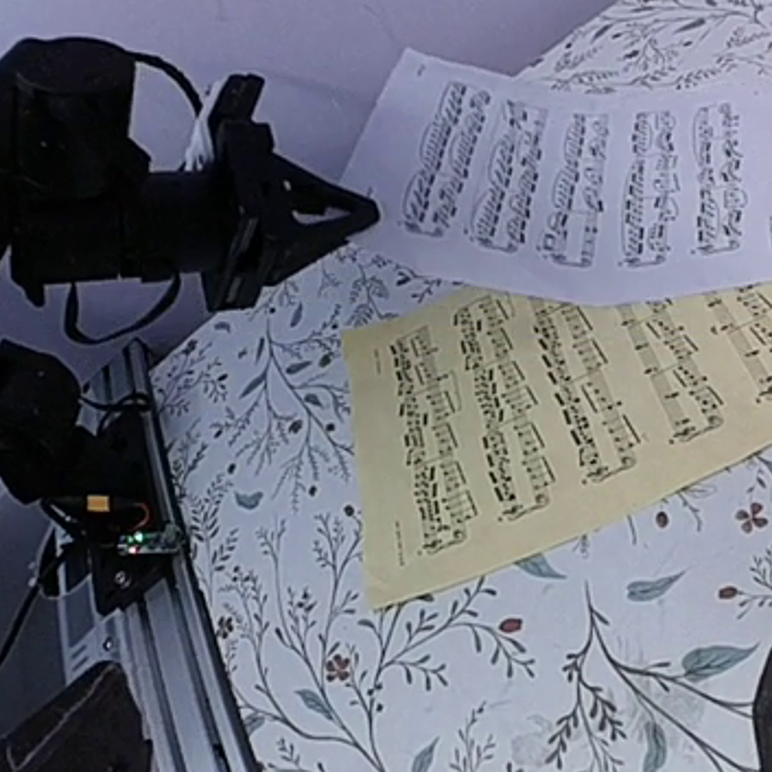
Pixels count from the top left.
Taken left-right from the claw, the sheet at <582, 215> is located 9.3 centimetres right.
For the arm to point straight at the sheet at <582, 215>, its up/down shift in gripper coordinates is 5.2 centimetres down.
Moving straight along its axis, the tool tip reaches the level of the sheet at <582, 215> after 40.4 centimetres.
